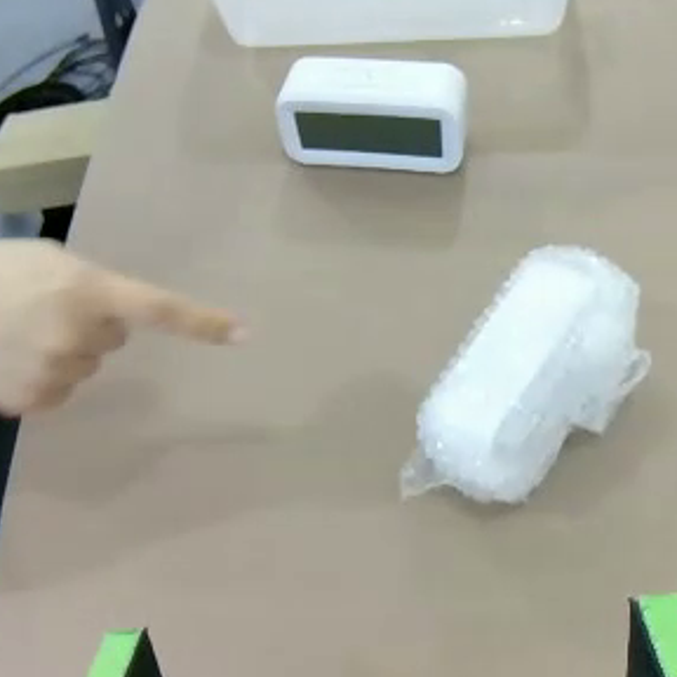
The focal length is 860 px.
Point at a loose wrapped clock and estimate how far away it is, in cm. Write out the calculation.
Position in the image: (532, 374)
Endpoints: (460, 492), (618, 267)
Span in pixels = √((618 - 460)² + (492 - 267)²) = 275 px
Actual span ≈ 15.9 cm
Distance = focal length · actual span / span in pixels = 860 · 15.9 / 275 = 49.7 cm
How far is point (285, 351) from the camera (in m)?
0.58
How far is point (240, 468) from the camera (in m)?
0.54
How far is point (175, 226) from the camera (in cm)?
63.5
